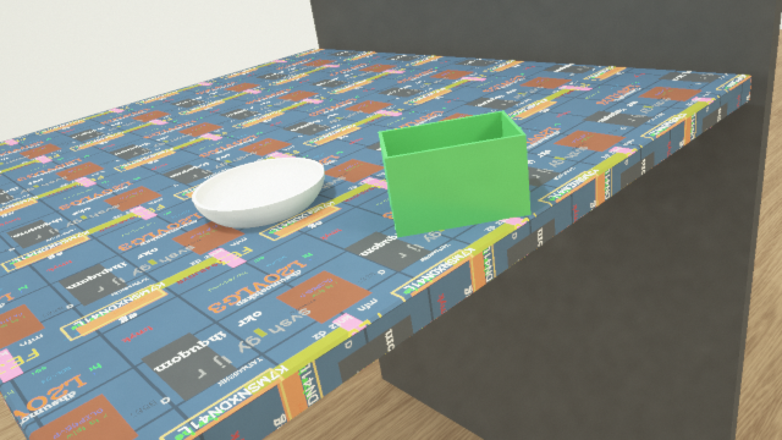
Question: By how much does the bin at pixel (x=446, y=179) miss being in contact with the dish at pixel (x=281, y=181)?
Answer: 5.9 cm

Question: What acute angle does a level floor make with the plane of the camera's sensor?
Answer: 65°

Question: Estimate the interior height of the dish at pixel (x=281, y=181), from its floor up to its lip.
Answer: 1.9 cm

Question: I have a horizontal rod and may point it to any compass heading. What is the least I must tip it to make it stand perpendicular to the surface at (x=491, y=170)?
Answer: 0°

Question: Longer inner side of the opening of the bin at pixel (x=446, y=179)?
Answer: 9.4 cm

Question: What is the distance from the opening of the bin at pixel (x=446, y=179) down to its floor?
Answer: 5.9 cm

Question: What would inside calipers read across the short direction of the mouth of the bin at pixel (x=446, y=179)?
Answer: 5.8 cm

